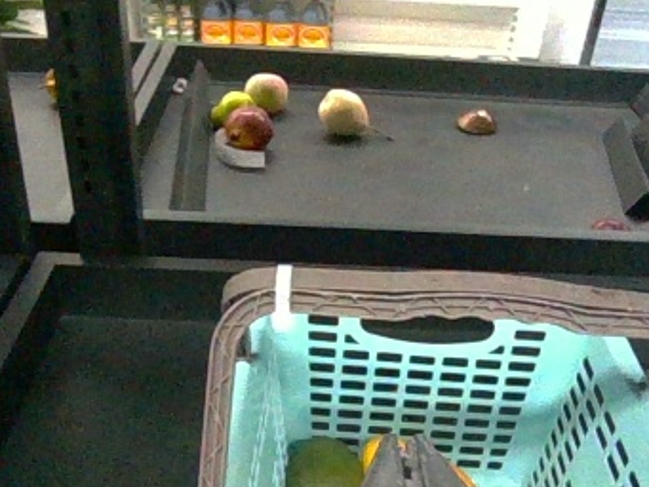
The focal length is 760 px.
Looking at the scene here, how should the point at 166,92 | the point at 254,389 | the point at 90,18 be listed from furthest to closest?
the point at 166,92
the point at 90,18
the point at 254,389

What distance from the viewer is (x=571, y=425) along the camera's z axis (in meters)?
0.572

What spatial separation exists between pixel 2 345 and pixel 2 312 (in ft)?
0.219

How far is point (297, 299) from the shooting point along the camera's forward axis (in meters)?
0.382

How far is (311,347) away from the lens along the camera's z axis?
0.608 m

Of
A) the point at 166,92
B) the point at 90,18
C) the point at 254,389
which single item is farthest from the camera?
the point at 166,92

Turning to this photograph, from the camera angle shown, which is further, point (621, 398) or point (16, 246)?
point (16, 246)

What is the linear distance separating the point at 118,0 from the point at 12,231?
0.935 ft

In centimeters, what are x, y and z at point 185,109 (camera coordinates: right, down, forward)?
(-24.6, -23.5, 137.0)

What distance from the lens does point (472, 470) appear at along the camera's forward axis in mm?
651

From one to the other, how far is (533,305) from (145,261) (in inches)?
21.91

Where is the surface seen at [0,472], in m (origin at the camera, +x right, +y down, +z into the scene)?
(-0.286, 0.202, 0.651)

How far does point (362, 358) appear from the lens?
2.008 ft

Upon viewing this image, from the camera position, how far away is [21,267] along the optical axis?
82.2 cm

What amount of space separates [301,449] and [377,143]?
2.725 ft

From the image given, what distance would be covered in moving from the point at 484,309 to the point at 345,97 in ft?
3.247

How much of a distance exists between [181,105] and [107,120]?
26.20 inches

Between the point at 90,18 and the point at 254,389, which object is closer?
the point at 254,389

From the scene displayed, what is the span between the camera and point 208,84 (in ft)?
4.908

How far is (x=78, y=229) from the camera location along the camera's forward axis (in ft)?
2.746

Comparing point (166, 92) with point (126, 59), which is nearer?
point (126, 59)

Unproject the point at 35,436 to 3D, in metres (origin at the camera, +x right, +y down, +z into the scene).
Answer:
(-0.270, 0.180, 0.691)

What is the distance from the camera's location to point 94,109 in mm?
783
